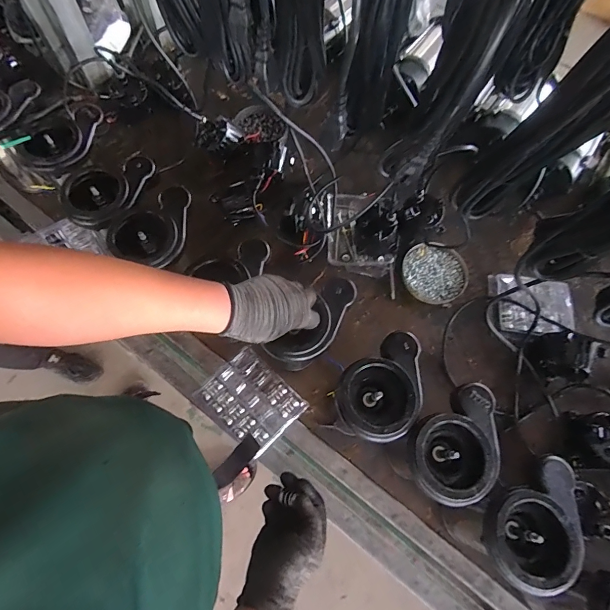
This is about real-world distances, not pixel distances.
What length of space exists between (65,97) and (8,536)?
1048mm

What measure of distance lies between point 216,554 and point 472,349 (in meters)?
0.609

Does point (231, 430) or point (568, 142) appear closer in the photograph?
point (568, 142)

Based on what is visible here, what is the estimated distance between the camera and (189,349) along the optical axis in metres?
0.721

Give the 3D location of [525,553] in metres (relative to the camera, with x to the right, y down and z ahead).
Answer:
(0.296, 0.333, 0.488)

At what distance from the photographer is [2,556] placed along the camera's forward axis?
20.3 centimetres

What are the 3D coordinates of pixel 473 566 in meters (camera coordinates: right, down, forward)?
(0.286, 0.444, 0.618)

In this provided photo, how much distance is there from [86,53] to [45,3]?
0.338ft

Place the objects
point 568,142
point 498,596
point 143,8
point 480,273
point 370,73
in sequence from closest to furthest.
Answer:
point 568,142 < point 370,73 < point 498,596 < point 480,273 < point 143,8

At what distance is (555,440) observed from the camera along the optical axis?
665 millimetres

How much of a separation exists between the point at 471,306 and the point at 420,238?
0.184m

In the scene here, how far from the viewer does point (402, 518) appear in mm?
628

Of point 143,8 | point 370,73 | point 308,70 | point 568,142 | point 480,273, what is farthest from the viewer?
point 143,8

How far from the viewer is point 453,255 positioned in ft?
2.724

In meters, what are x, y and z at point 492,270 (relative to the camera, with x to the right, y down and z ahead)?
(0.432, -0.080, 0.838)

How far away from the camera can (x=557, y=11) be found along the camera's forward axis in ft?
1.634

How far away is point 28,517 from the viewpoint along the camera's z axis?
225 millimetres

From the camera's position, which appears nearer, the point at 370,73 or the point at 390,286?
the point at 370,73

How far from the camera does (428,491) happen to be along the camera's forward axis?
499 millimetres

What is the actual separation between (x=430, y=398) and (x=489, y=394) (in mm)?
176

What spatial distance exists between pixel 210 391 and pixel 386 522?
38.2 centimetres

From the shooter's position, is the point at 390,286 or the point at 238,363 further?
the point at 390,286

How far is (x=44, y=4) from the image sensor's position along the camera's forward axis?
0.766 metres
